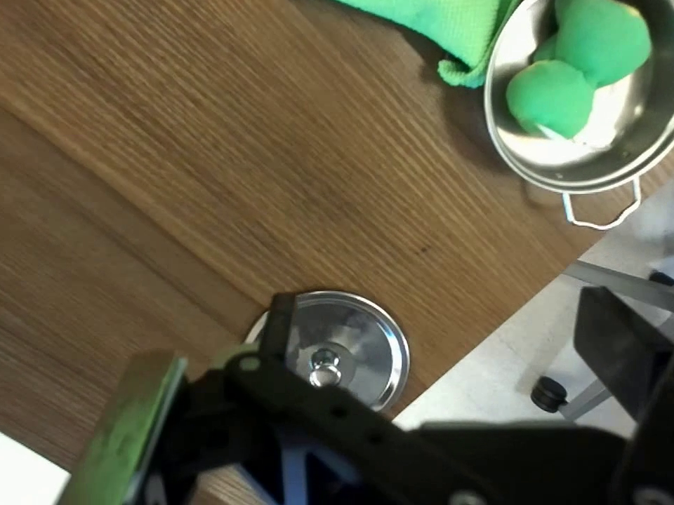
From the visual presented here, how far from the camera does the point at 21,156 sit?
0.836 ft

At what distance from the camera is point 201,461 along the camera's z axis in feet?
0.36

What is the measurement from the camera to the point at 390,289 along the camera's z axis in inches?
11.21

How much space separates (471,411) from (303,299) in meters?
0.97

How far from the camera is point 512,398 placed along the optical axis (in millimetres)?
1128

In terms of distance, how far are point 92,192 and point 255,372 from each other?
0.621ft

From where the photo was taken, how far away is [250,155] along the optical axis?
10.15 inches

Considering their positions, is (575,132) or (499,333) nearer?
(575,132)

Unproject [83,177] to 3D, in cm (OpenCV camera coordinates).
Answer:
(-12.5, -3.7, 25.9)

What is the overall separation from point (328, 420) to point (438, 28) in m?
0.18

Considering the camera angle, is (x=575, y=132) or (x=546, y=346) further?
(x=546, y=346)

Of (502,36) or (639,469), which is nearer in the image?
(639,469)

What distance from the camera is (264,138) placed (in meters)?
0.26

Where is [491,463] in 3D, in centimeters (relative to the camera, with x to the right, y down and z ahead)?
(2.7, 3.6, 8.8)

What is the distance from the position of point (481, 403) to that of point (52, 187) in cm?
105.1

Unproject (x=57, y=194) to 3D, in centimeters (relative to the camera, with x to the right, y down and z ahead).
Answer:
(-13.9, -2.9, 26.1)

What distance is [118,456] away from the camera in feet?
0.29

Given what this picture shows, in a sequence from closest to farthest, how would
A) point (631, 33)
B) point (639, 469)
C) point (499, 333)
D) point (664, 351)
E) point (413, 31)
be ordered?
point (639, 469), point (664, 351), point (631, 33), point (413, 31), point (499, 333)

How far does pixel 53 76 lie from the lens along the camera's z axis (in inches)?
9.56

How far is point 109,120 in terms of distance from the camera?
0.821ft

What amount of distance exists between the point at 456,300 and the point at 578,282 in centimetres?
85.3

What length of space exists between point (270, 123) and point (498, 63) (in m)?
0.11

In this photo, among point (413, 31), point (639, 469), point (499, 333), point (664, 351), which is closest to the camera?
point (639, 469)
